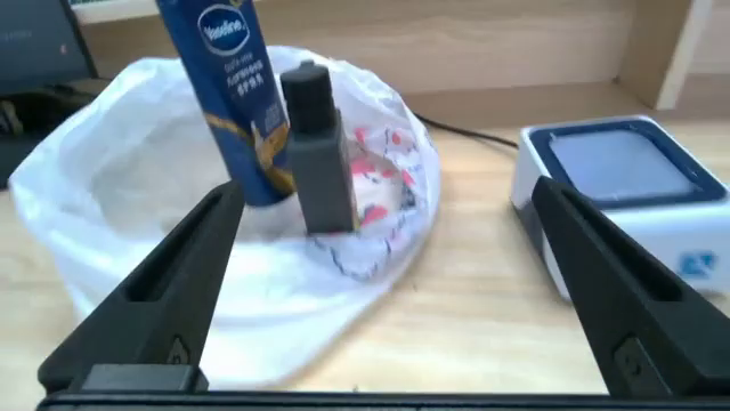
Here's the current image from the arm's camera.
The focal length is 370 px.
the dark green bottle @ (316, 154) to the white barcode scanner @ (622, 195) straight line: 191 mm
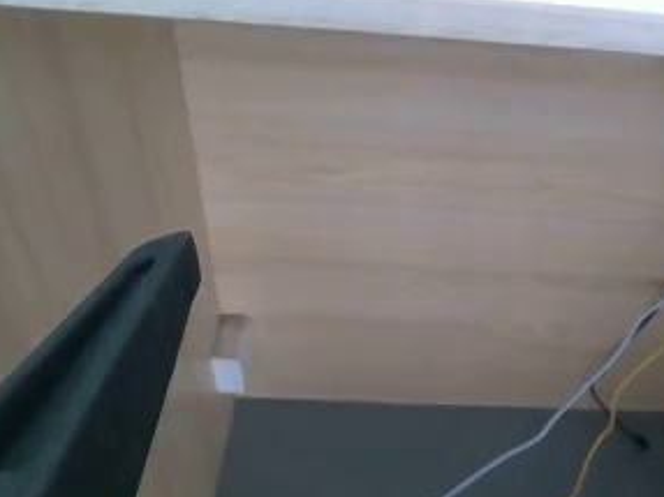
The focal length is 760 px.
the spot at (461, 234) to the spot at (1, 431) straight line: 949 mm
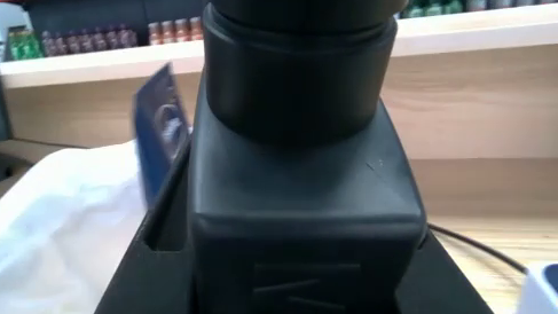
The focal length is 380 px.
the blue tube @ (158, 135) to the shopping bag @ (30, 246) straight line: 138 mm
